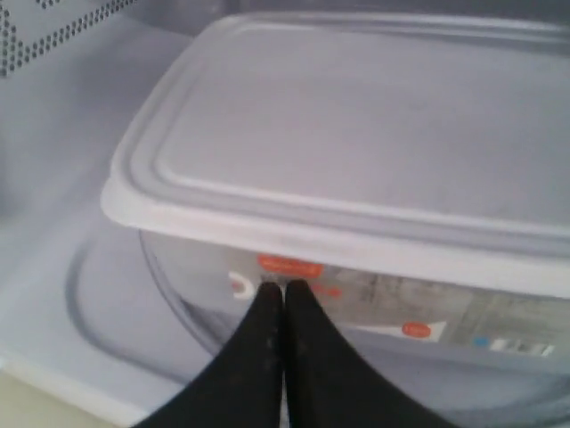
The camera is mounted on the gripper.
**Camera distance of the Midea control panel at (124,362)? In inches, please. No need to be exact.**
no Midea control panel in view

